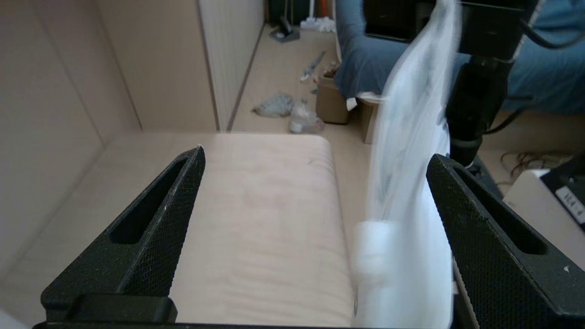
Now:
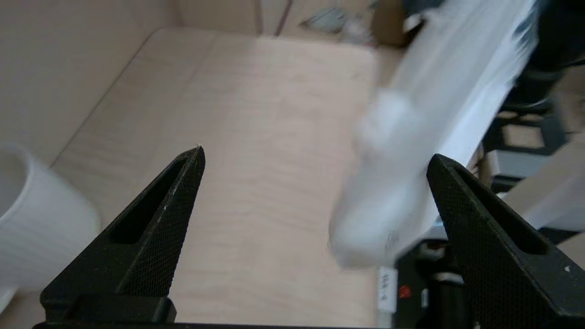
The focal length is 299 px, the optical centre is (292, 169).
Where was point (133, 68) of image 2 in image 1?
[90, 173]
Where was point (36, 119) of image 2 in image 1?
out of view
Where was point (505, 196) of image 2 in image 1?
hidden
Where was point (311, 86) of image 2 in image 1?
[272, 174]
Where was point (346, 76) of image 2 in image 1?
[303, 162]
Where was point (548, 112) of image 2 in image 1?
[478, 173]
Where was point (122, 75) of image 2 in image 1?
[78, 181]
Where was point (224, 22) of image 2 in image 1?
[183, 122]
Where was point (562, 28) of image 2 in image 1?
[469, 106]
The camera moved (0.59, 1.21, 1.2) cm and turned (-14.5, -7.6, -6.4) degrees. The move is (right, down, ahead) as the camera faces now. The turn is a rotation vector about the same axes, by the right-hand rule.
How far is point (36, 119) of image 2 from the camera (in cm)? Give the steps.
Match in image 1: out of view, so can't triangulate
Estimated depth ≈ 30.9 cm
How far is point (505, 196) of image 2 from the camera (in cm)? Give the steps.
Match in image 1: hidden, so can't triangulate
Estimated depth ≈ 44.9 cm
